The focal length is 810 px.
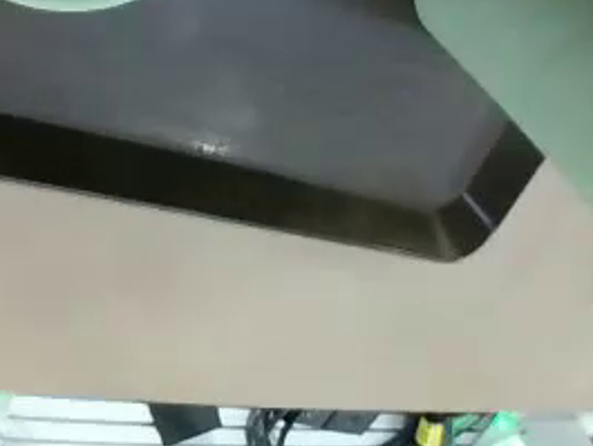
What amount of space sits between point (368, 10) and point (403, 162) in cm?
9.9

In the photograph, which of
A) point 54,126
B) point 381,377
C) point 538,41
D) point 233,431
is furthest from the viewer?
point 233,431

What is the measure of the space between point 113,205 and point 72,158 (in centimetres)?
4.8

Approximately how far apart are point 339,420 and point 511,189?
422 millimetres

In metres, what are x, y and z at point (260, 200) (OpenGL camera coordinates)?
(-0.018, 0.011, -0.407)

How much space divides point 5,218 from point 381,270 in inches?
9.13

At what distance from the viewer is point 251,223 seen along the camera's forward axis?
15.76 inches

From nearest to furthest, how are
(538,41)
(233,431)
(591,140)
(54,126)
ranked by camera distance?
(591,140)
(538,41)
(54,126)
(233,431)

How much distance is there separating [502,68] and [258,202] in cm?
14.6

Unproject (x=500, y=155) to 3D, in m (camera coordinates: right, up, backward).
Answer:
(0.120, 0.040, -0.466)

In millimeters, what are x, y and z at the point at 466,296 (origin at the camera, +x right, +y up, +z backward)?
(118, -50, -550)

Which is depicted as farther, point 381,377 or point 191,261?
point 381,377

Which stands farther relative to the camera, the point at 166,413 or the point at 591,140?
the point at 166,413

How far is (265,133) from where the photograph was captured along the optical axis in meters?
0.401

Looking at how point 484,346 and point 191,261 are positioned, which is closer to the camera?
point 191,261

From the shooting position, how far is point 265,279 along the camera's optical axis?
0.469m

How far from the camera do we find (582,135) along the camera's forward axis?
10.60 inches

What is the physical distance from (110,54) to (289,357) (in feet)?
0.819

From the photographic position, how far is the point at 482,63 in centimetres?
33.3

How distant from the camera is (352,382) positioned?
561mm

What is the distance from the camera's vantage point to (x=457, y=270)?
0.529 meters

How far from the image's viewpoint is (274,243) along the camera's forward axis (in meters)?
0.453

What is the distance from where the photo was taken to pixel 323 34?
381mm
